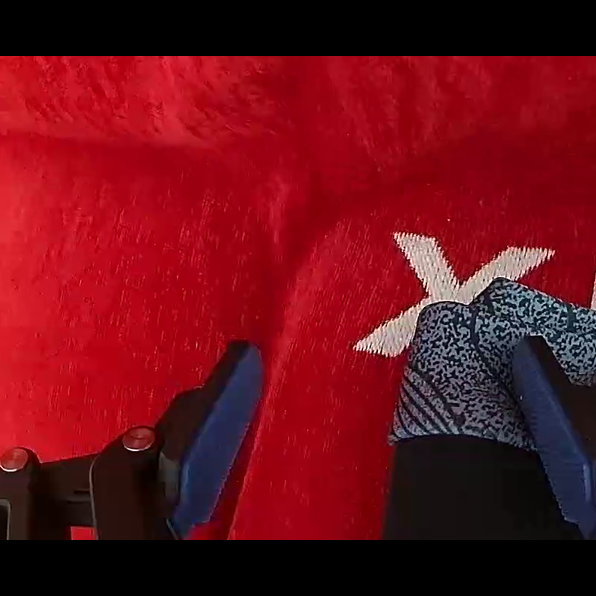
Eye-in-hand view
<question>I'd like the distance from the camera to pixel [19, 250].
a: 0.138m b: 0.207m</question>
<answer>b</answer>
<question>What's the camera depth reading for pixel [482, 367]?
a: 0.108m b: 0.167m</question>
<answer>a</answer>
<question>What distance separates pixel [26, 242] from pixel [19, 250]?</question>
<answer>0.006m.</answer>
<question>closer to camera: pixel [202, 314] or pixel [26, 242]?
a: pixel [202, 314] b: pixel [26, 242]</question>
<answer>a</answer>
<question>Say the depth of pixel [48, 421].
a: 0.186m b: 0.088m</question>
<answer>a</answer>
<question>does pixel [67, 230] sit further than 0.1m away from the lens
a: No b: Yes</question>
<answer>b</answer>
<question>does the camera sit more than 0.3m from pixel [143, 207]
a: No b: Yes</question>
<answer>a</answer>
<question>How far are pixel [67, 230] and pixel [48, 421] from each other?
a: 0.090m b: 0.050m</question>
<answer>a</answer>
